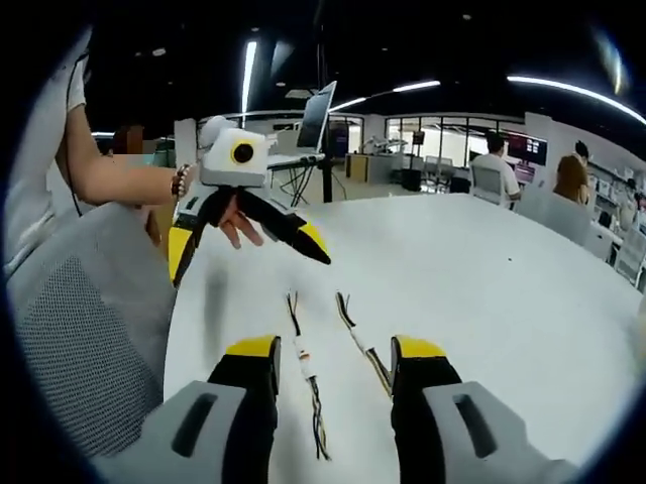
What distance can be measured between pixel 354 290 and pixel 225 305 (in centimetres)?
17.1

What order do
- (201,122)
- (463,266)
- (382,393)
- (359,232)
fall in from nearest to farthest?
1. (382,393)
2. (463,266)
3. (359,232)
4. (201,122)

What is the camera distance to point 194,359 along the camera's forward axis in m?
0.163

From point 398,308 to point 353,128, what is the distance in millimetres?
6276

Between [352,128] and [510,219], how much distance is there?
5.844 meters

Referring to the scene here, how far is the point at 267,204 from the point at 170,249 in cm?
11.9

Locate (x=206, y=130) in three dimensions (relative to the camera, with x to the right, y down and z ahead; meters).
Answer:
(-0.137, -0.129, 0.182)

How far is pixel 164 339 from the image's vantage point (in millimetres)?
186

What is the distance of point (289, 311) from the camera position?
24.1 cm

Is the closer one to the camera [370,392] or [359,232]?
[370,392]

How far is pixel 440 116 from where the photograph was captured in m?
4.604

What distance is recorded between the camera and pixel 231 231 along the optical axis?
10.17 inches

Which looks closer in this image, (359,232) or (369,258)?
(369,258)

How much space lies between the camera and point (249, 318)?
227 mm

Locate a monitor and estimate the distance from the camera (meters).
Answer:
(318, 116), 0.597 meters

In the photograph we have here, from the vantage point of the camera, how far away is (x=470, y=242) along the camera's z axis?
0.410 meters

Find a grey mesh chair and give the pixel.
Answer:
(81,323)

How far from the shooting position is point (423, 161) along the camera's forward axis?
5007 millimetres

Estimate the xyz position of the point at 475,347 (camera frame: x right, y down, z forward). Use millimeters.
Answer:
(157, 109, 173)
